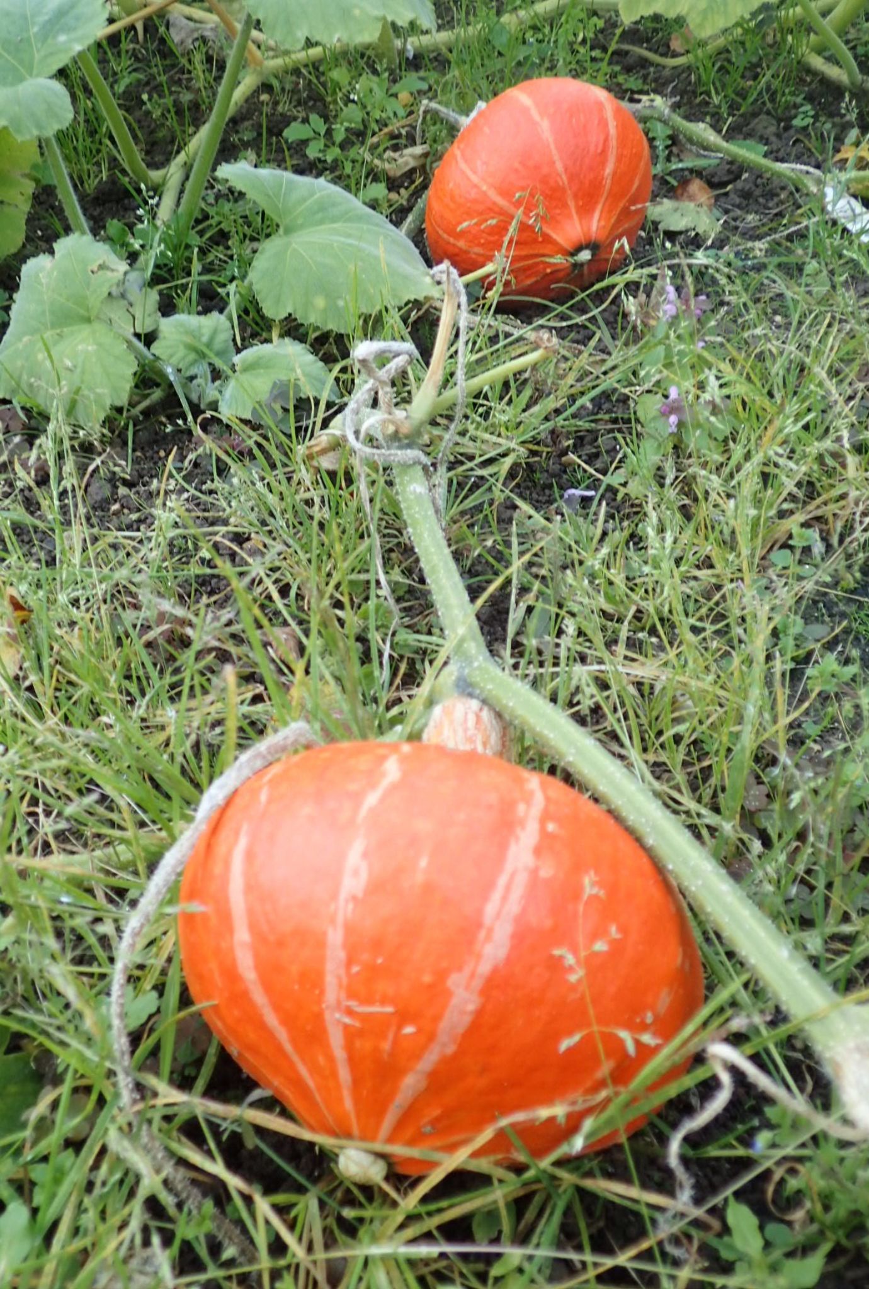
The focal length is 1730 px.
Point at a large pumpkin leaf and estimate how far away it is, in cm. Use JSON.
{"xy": [325, 252], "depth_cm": 143.2}
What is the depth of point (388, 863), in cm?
95.0
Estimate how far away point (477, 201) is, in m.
1.537
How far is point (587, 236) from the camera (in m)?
1.536
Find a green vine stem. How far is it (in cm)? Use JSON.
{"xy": [214, 131], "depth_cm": 151.8}
